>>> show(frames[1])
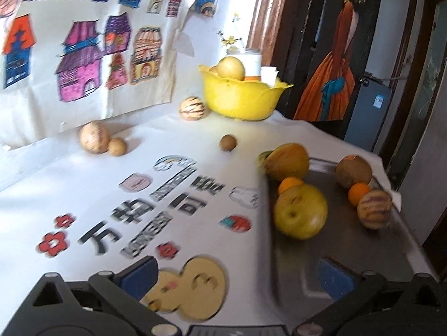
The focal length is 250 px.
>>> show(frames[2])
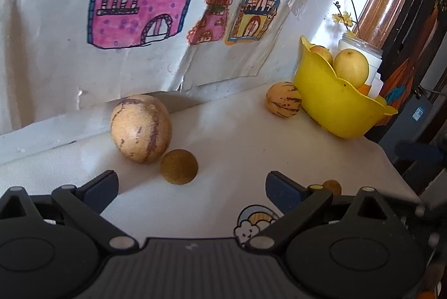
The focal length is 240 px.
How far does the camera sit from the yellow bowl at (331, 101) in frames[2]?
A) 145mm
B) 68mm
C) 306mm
C)
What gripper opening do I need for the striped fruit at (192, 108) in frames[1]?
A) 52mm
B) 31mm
A)
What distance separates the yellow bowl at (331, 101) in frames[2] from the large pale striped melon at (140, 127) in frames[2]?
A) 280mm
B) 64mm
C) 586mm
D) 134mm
A)
